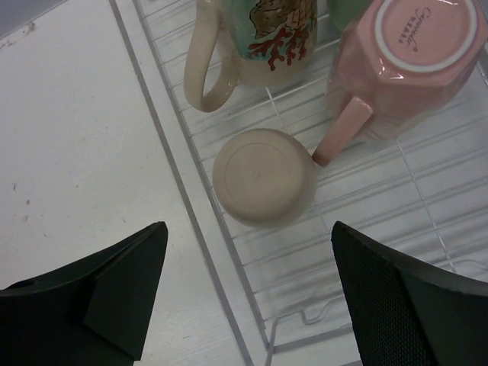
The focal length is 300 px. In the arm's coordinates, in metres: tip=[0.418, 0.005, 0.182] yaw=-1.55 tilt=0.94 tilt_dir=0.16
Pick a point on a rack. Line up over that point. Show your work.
Rack: at (324, 242)
Going straight down, the gripper lands at: (254, 221)
Gap right in the image ≈ 0.045 m
Gap up in the image ≈ -0.029 m
Image right, in the arm's axes = (cos(yaw), sin(yaw)) = (cos(-1.55), sin(-1.55)) = (0.021, -1.000)
Image up, in the arm's axes = (-sin(yaw), cos(yaw)) = (1.000, 0.021)
Move = gap right × image right + gap up × image up = 0.045 × (0.021, -1.000) + (-0.029) × (1.000, 0.021) = (-0.028, -0.046) m
Target = tip + move = (0.418, 0.005) + (-0.028, -0.046) = (0.390, -0.041) m
Length of the move = √((-0.028)² + (-0.046)²) = 0.054 m
Lined up already (within 0.02 m)? 0.054 ≥ 0.02, so no
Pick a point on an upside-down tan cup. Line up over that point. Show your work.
Upside-down tan cup: at (263, 175)
Going straight down, the gripper lands at: (254, 221)
Gap right in the image ≈ 0.006 m
Gap up in the image ≈ 0.025 m
Image right, in the arm's axes = (cos(yaw), sin(yaw)) = (cos(-1.55), sin(-1.55)) = (0.021, -1.000)
Image up, in the arm's axes = (-sin(yaw), cos(yaw)) = (1.000, 0.021)
Move = gap right × image right + gap up × image up = 0.006 × (0.021, -1.000) + 0.025 × (1.000, 0.021) = (0.025, -0.005) m
Target = tip + move = (0.418, 0.005) + (0.025, -0.005) = (0.443, 0.000) m
Length of the move = √(0.025² + (-0.005)²) = 0.025 m
Lined up already (within 0.02 m)? 0.025 ≥ 0.02, so no
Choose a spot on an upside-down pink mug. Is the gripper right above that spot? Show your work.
Upside-down pink mug: at (405, 61)
Going straight down, the gripper lands at: (254, 221)
Gap right in the image ≈ 0.080 m
Gap up in the image ≈ 0.081 m
Image right, in the arm's axes = (cos(yaw), sin(yaw)) = (cos(-1.55), sin(-1.55)) = (0.021, -1.000)
Image up, in the arm's axes = (-sin(yaw), cos(yaw)) = (1.000, 0.021)
Move = gap right × image right + gap up × image up = 0.080 × (0.021, -1.000) + 0.081 × (1.000, 0.021) = (0.083, -0.078) m
Target = tip + move = (0.418, 0.005) + (0.083, -0.078) = (0.501, -0.073) m
Length of the move = √(0.083² + (-0.078)²) = 0.114 m
Lined up (within 0.02 m)? 0.114 ≥ 0.02, so no
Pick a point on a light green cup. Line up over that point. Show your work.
Light green cup: at (343, 12)
Going straight down, the gripper lands at: (254, 221)
Gap right in the image ≈ 0.060 m
Gap up in the image ≈ 0.166 m
Image right, in the arm's axes = (cos(yaw), sin(yaw)) = (cos(-1.55), sin(-1.55)) = (0.021, -1.000)
Image up, in the arm's axes = (-sin(yaw), cos(yaw)) = (1.000, 0.021)
Move = gap right × image right + gap up × image up = 0.060 × (0.021, -1.000) + 0.166 × (1.000, 0.021) = (0.167, -0.057) m
Target = tip + move = (0.418, 0.005) + (0.167, -0.057) = (0.585, -0.052) m
Length of the move = √(0.167² + (-0.057)²) = 0.176 m
Lined up already (within 0.02 m)? 0.176 ≥ 0.02, so no
